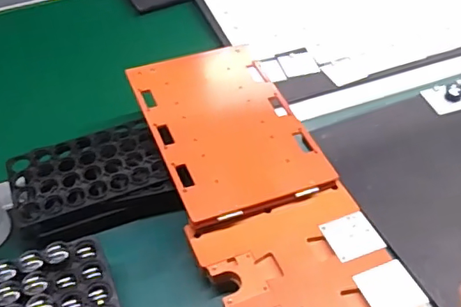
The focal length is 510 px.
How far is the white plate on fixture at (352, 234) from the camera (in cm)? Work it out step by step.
Edge pixels: (328, 245), (374, 228)
True span ≈ 4.7 cm
Span in the image = √((374 - 328)² + (245 - 228)²) = 49 px
Distance from the camera = focal length · true span / span in the image = 510 · 4.7 / 49 = 48.9 cm
